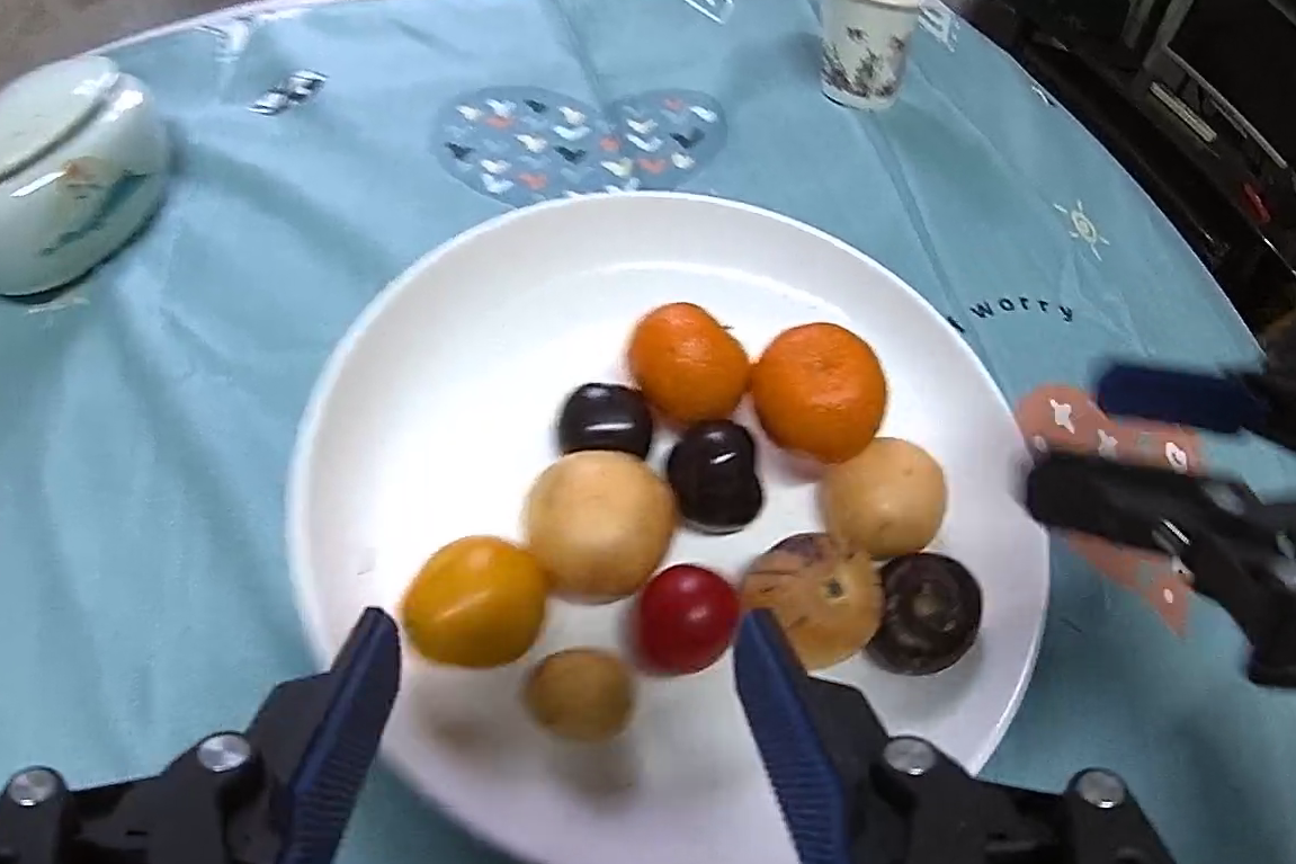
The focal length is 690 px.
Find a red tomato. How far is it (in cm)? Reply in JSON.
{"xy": [686, 613], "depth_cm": 18.4}
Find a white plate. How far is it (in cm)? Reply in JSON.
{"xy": [423, 441], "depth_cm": 23.4}
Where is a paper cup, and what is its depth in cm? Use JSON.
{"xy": [867, 14], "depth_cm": 33.4}
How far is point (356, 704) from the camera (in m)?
0.092
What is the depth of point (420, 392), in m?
0.238
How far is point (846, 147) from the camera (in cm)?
36.0
